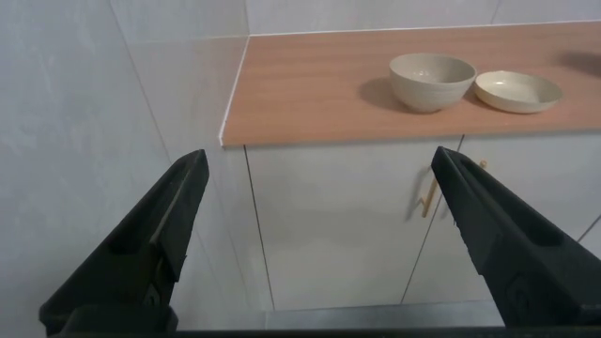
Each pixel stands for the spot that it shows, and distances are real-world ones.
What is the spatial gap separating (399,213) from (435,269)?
0.263m

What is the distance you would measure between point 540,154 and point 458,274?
0.392 metres

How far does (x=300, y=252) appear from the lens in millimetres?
693

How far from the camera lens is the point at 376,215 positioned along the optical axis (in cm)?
62.1

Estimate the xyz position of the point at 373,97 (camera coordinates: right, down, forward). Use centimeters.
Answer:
(13.8, -14.5, 58.0)

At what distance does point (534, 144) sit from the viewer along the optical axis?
0.519 m

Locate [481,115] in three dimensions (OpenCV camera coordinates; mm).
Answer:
(308, -99, 519)

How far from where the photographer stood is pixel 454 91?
493 mm

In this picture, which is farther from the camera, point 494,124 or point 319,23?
point 319,23

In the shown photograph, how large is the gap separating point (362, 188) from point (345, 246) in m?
0.183

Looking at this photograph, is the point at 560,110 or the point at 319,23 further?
the point at 319,23

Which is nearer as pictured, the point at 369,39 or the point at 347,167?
the point at 347,167

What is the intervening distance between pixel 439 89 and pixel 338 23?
1.693 ft

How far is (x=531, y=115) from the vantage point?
1.706 feet

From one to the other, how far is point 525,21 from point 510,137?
2.139 ft

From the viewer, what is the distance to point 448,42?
818 millimetres

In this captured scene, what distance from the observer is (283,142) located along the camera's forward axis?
0.481m

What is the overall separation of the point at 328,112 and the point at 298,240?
0.951ft

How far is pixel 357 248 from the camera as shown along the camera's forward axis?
2.276 ft

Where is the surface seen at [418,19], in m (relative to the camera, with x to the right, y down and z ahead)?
(0.345, -0.454, 0.892)

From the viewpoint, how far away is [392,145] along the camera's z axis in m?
0.504
